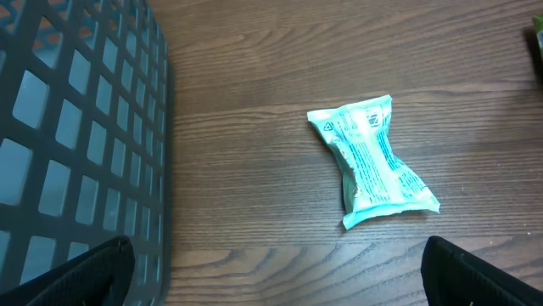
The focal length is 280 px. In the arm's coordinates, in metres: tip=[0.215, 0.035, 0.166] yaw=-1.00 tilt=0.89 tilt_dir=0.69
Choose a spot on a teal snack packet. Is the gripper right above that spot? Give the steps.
Teal snack packet: at (385, 190)
Spot straight below the gripper: (298, 268)
Error right in the image ≈ 0.078 m
Error up in the image ≈ 0.060 m
Image right, in the arm's axes = (cos(yaw), sin(yaw)) = (cos(-1.00), sin(-1.00)) = (0.540, -0.841)
Image up, in the arm's axes = (-sin(yaw), cos(yaw)) = (0.841, 0.540)
Move = error right × image right + error up × image up = 0.078 × (0.540, -0.841) + 0.060 × (0.841, 0.540) = (0.093, -0.033) m
New position = tip + move = (0.215, 0.035) + (0.093, -0.033) = (0.308, 0.002) m
Length of the move = √(0.093² + (-0.033)²) = 0.099 m
Lined up (within 0.02 m)? 0.099 ≥ 0.02, so no
